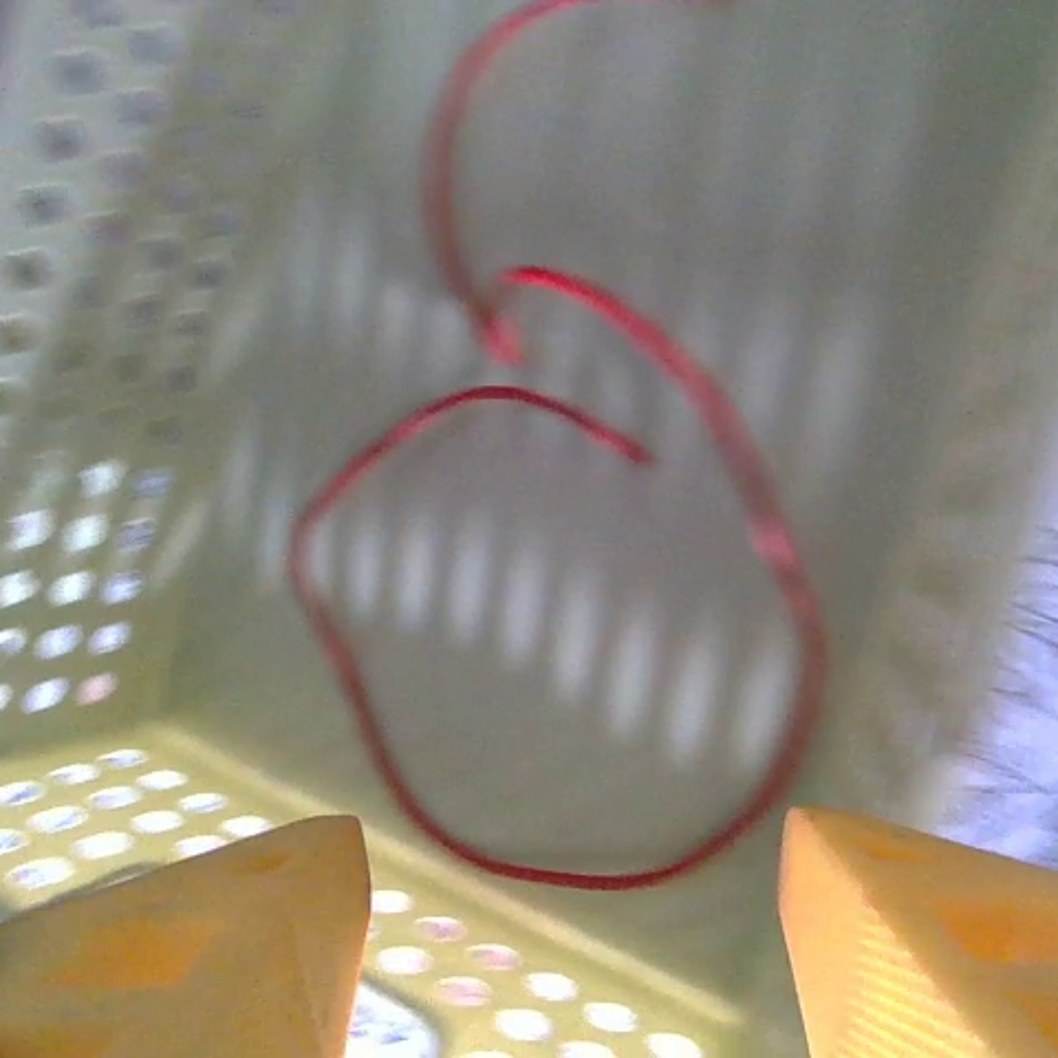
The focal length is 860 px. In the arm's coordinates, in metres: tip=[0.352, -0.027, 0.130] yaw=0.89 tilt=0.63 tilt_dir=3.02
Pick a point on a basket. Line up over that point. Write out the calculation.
Basket: at (51, 441)
Spot straight below the gripper: (746, 718)
Gap right in the picture ≈ -0.156 m
Gap up in the picture ≈ 0.068 m
Picture right, in the arm's axes = (cos(yaw), sin(yaw)) = (cos(0.89), sin(0.89)) = (0.629, 0.777)
Picture up, in the arm's axes = (-sin(yaw), cos(yaw)) = (-0.777, 0.629)
Move = gap right * picture right + gap up * picture up = -0.156 * (0.629, 0.777) + 0.068 * (-0.777, 0.629) = (-0.151, -0.078) m
Target = tip + move = (0.352, -0.027) + (-0.151, -0.078) = (0.201, -0.105) m
Distance to move = sqrt((-0.151)^2 + (-0.078)^2) = 0.170 m
Lined up already (within 0.02 m)? 0.170 >= 0.02, so no
